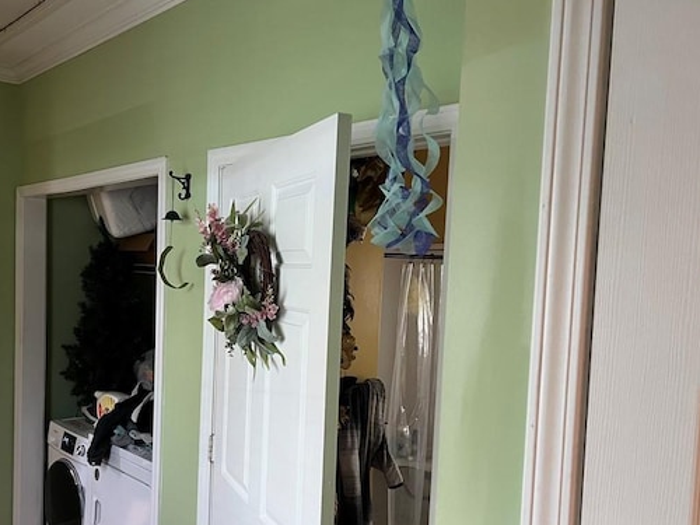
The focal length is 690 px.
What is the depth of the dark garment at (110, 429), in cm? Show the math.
Edge pixels: (143, 388), (87, 460)
Actual span ≈ 40.6 cm
Apparent span = √((143 - 87)² + (460 - 388)²) = 91 px
Depth = focal length · actual span / apparent span = 690 · 40.6 / 91 = 307.8 cm
